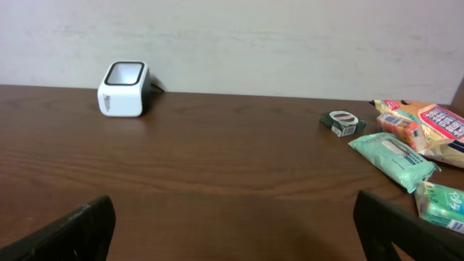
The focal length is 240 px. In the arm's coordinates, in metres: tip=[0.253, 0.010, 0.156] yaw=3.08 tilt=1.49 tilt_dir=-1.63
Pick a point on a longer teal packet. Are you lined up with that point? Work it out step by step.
Longer teal packet: at (392, 156)
Spot straight below the gripper: below the image
Offset right in the image: about 0.253 m
Offset up in the image: about 0.234 m
Image right, in the arm's axes = (cos(yaw), sin(yaw)) = (cos(3.08), sin(3.08)) = (-0.998, 0.062)
Image up, in the arm's axes = (-sin(yaw), cos(yaw)) = (-0.062, -0.998)
Move = offset right * image right + offset up * image up = 0.253 * (-0.998, 0.062) + 0.234 * (-0.062, -0.998) = (-0.267, -0.218) m
Goal = tip + move = (0.253, 0.010) + (-0.267, -0.218) = (-0.014, -0.208) m
Distance to move = sqrt((-0.267)^2 + (-0.218)^2) = 0.345 m
Lined up (within 0.02 m)? 0.345 >= 0.02, so no
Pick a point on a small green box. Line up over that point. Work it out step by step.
Small green box: at (345, 124)
Spot straight below the gripper: below the image
Offset right in the image: about 0.223 m
Offset up in the image: about 0.337 m
Image right, in the arm's axes = (cos(yaw), sin(yaw)) = (cos(3.08), sin(3.08)) = (-0.998, 0.062)
Image up, in the arm's axes = (-sin(yaw), cos(yaw)) = (-0.062, -0.998)
Move = offset right * image right + offset up * image up = 0.223 * (-0.998, 0.062) + 0.337 * (-0.062, -0.998) = (-0.243, -0.323) m
Goal = tip + move = (0.253, 0.010) + (-0.243, -0.323) = (0.010, -0.313) m
Distance to move = sqrt((-0.243)^2 + (-0.323)^2) = 0.404 m
Lined up to begin with (within 0.02 m)? 0.404 >= 0.02, so no
